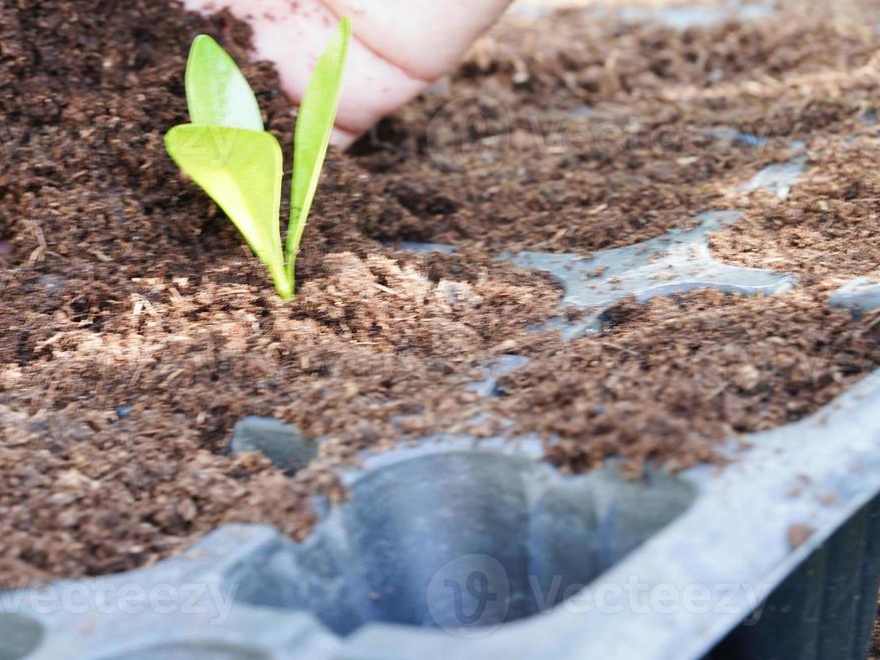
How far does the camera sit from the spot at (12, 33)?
34.8 centimetres.
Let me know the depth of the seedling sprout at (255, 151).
30.3 centimetres.
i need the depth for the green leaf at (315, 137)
31.7 centimetres.
